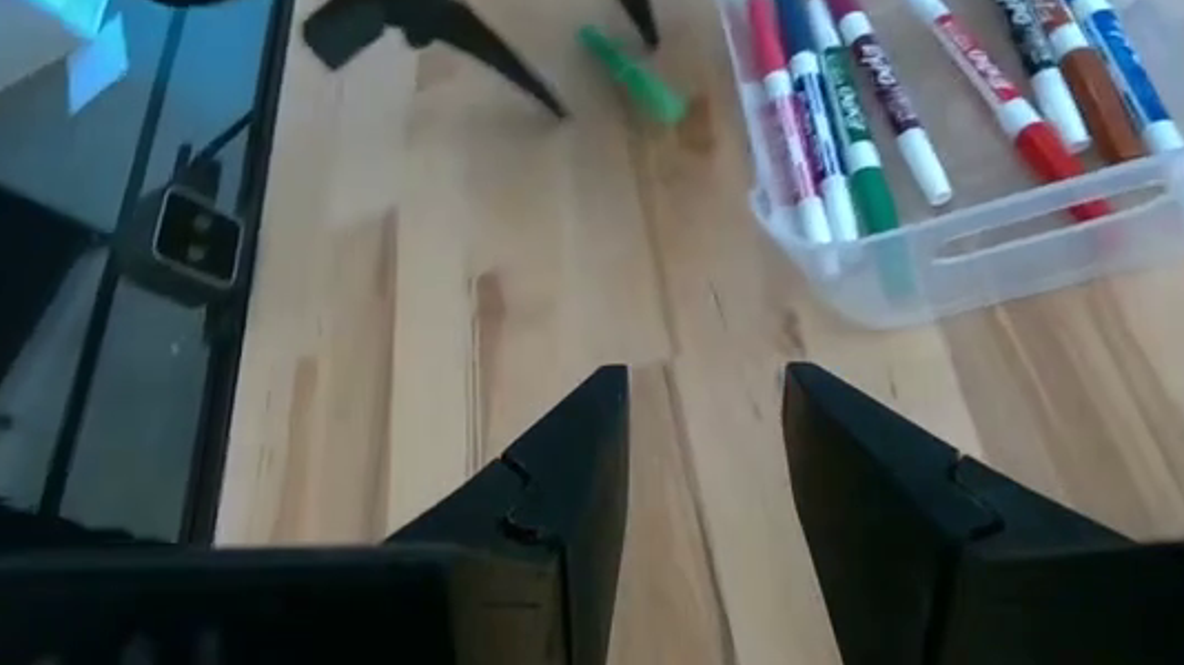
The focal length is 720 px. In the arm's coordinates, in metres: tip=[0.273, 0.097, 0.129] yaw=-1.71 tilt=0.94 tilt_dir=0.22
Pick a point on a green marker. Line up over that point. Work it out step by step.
Green marker: pixel (633, 78)
Where the gripper would land: (874, 524)
Error right in the picture ~ -0.078 m
Error up in the picture ~ 0.198 m
Picture right, in the arm's axes = (cos(yaw), sin(yaw)) = (cos(-1.71), sin(-1.71)) = (-0.139, -0.990)
Picture up, in the arm's axes = (-sin(yaw), cos(yaw)) = (0.990, -0.139)
Move = error right * picture right + error up * picture up = -0.078 * (-0.139, -0.990) + 0.198 * (0.990, -0.139) = (0.207, 0.050) m
Target = tip + move = (0.273, 0.097) + (0.207, 0.050) = (0.480, 0.147) m
Length of the move = sqrt(0.207**2 + 0.050**2) = 0.213 m
Already lined up (within 0.02 m)? 0.213 >= 0.02, so no
